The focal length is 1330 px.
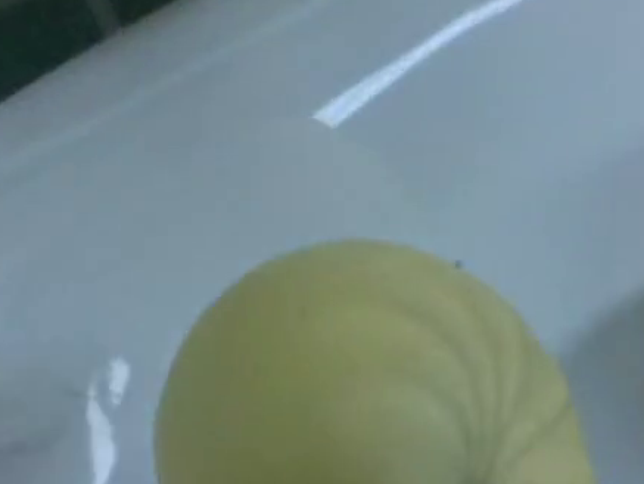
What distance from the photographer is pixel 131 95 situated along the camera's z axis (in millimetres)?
163

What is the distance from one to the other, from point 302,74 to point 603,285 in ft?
0.176

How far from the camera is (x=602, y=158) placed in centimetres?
18.5

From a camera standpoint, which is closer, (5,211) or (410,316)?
(410,316)

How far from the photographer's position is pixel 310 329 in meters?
0.120

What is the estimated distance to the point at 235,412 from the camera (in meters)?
0.120

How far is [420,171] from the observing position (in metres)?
0.182

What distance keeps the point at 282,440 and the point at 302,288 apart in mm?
16

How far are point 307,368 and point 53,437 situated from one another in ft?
0.247

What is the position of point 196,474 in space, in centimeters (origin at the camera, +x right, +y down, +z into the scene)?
(-1.1, 2.1, 12.2)

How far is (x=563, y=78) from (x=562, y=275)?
0.091 feet

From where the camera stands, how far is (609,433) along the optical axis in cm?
19.4

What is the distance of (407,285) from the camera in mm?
125

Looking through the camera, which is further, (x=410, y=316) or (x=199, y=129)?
(x=199, y=129)

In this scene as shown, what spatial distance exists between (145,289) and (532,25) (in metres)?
0.063

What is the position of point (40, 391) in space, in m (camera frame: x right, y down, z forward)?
(-0.038, 0.020, 0.180)

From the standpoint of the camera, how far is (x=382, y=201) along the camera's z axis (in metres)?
0.182

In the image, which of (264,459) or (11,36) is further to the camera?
(11,36)

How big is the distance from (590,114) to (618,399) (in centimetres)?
4.2

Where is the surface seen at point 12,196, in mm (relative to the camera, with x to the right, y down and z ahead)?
(-38, -5, 165)

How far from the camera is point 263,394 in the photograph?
4.66 inches
